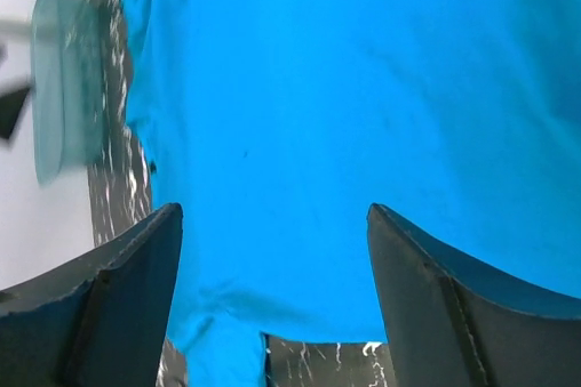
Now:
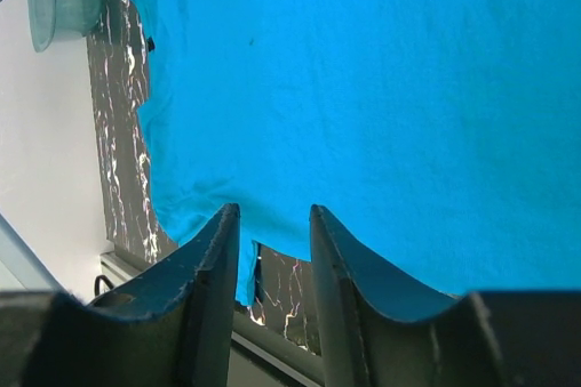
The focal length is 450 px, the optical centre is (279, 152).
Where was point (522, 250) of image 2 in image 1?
hidden
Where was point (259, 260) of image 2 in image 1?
[268, 354]
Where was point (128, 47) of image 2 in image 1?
[130, 172]
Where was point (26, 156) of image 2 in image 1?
hidden
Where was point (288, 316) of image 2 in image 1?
out of view
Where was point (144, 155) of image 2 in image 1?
hidden
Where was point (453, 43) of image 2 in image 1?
[405, 135]
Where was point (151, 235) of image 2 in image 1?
hidden
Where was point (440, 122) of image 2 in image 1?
[407, 196]
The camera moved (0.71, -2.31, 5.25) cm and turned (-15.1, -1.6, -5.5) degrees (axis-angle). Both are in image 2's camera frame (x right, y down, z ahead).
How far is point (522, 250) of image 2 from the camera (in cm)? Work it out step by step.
In image 1: hidden, so can't triangulate
Depth ≈ 20.1 cm
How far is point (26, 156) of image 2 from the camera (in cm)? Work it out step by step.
In image 1: hidden, so can't triangulate
Depth ≈ 80.0 cm
